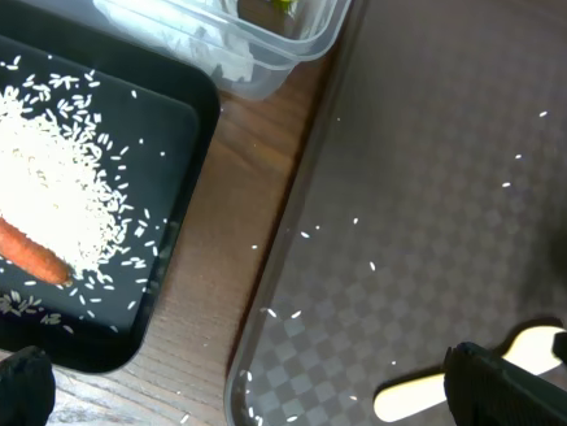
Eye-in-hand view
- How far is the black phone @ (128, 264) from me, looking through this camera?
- I can't answer that: there isn't a black phone in the photo.
- What's the distance from my viewpoint to point (344, 243)?
- That's 30.4 centimeters.
- Give the pixel coordinates of a black tray.
- (178, 127)
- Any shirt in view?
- no
